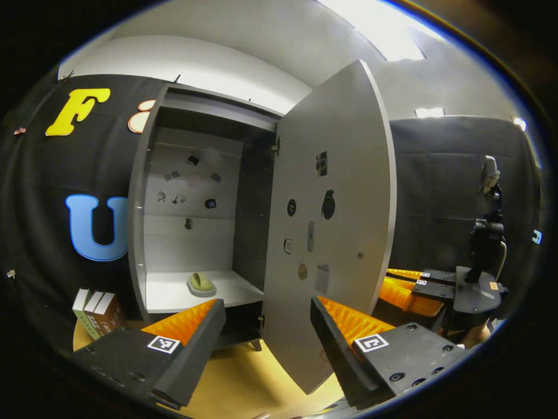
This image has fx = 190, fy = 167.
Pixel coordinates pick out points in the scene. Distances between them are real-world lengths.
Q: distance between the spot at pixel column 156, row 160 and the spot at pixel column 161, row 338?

677 millimeters.

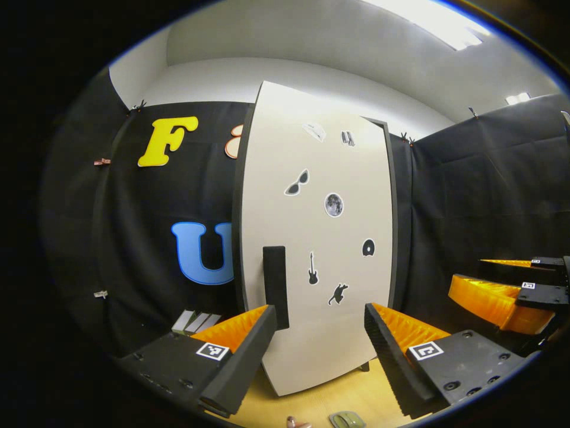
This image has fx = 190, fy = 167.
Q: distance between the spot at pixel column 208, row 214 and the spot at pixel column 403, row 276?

1166 millimeters.

